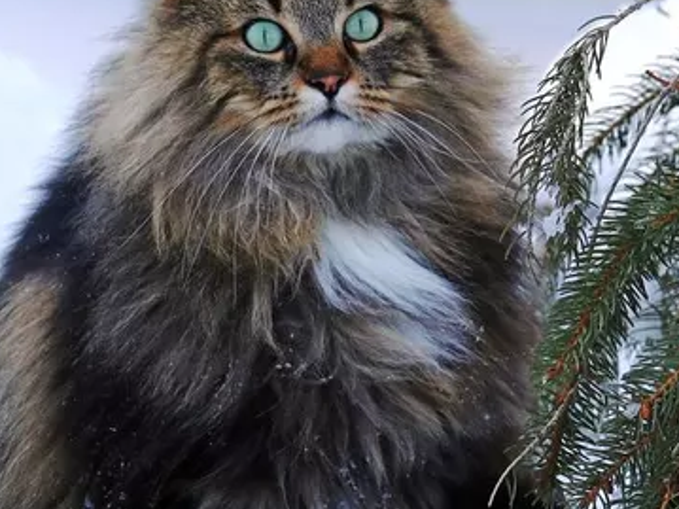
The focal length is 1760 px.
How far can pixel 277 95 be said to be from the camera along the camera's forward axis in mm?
2692

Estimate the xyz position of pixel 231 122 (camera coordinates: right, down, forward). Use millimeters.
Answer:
(-166, -203, 2715)

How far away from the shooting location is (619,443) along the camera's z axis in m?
2.19

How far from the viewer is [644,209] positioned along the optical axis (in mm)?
2179

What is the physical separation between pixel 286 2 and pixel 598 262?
80cm

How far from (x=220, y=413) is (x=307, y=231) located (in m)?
0.32

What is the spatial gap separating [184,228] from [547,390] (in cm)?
72

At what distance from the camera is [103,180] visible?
111 inches

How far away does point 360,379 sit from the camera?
262cm

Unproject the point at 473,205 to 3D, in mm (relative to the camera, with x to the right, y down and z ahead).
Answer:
(214, -78, 2813)

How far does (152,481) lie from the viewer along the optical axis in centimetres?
259

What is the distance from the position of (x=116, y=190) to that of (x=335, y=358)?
1.50 feet

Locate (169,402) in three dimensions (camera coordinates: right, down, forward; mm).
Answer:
(-251, 217, 2582)

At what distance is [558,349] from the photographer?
7.23 feet

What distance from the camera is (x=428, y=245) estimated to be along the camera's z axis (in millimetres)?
2755

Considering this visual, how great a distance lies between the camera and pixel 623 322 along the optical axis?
2232 mm

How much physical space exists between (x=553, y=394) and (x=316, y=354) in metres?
0.50

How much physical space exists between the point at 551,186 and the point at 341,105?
46 cm
